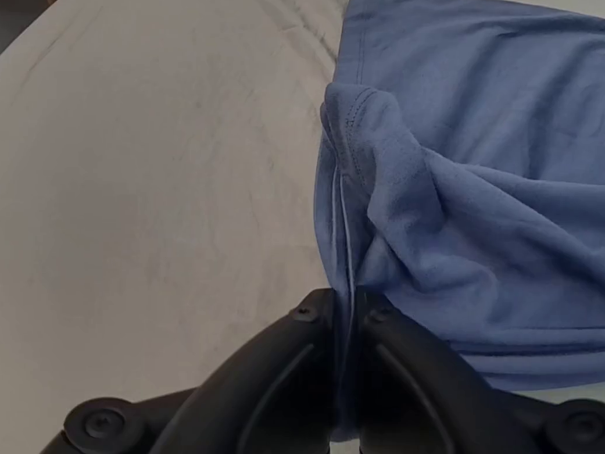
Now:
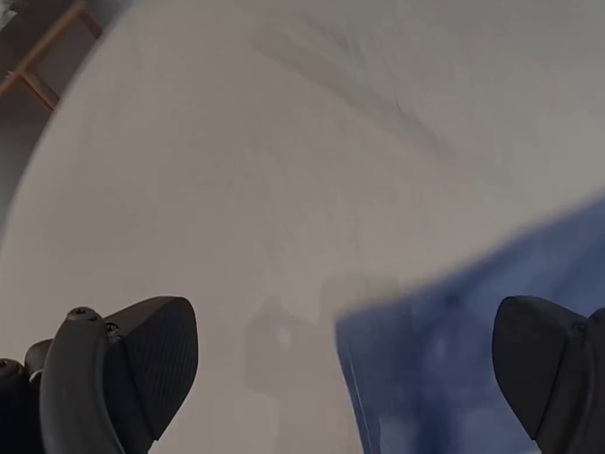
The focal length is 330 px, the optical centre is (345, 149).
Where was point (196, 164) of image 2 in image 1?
[118, 129]
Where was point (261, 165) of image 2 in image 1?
[180, 162]
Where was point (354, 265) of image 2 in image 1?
hidden
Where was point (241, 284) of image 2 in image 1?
[100, 310]
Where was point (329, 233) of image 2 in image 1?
[220, 299]
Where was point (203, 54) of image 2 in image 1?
[193, 0]
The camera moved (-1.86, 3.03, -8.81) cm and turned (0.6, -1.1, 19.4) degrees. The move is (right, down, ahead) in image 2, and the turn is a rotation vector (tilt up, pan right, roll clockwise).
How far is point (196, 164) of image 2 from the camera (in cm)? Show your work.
Match in image 1: (118, 129)
Lens distortion: too large to triangulate
Depth ≈ 31.0 cm
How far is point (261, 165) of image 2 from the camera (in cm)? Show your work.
Match in image 1: (180, 162)
Lens distortion: too large to triangulate
Depth ≈ 28.6 cm
